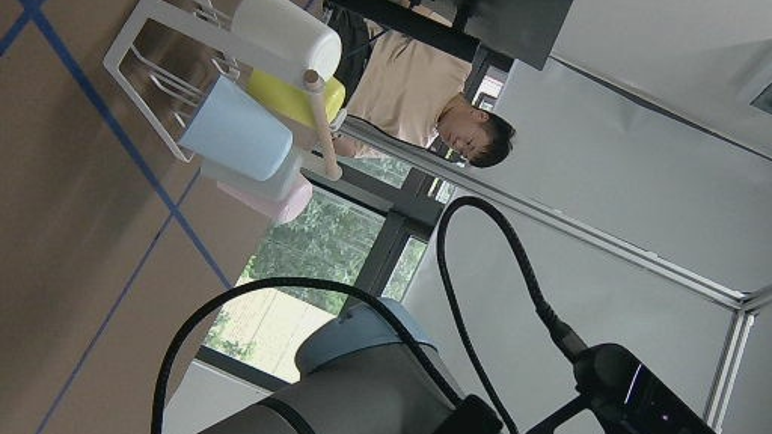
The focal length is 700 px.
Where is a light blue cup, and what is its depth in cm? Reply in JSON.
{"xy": [232, 131], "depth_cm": 62.1}
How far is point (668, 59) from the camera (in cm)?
269.6
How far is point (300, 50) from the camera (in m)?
0.641
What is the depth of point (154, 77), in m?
0.667
